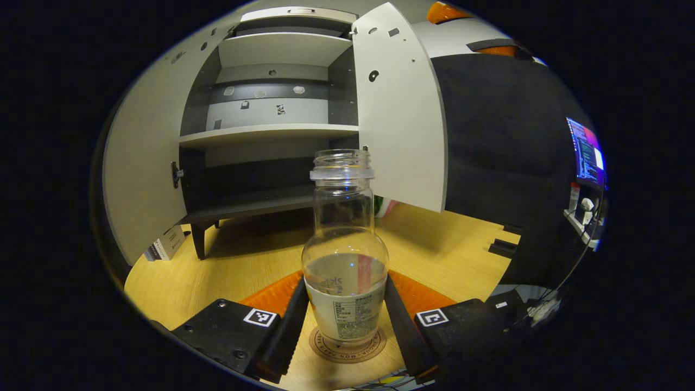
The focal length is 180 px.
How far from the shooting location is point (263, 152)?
0.515 m

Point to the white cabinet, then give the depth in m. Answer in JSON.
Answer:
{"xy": [271, 130], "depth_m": 0.325}

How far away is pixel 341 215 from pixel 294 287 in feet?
0.243

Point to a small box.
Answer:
(165, 247)

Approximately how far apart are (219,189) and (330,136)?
422mm

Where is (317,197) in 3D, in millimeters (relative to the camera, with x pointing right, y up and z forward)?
(-18, 1, 102)

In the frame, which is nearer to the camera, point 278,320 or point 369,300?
point 278,320

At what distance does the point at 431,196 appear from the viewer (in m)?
0.249

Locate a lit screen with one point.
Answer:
[586, 152]

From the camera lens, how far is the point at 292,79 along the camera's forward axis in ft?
1.667

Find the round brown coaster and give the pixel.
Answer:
(374, 347)

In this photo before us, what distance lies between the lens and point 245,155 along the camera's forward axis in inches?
19.35

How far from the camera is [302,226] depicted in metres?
0.515

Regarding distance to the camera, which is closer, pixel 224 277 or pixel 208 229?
pixel 224 277

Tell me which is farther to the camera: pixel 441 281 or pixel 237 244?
pixel 237 244

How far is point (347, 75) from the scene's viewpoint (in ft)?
1.416

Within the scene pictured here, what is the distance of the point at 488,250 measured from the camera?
0.285 meters

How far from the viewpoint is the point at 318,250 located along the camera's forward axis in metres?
0.102

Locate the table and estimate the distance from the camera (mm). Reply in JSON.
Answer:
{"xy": [450, 250], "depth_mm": 328}

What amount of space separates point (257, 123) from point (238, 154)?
14.3cm

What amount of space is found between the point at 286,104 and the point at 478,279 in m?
0.796

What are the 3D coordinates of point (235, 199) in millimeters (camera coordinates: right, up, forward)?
(-321, -1, 427)
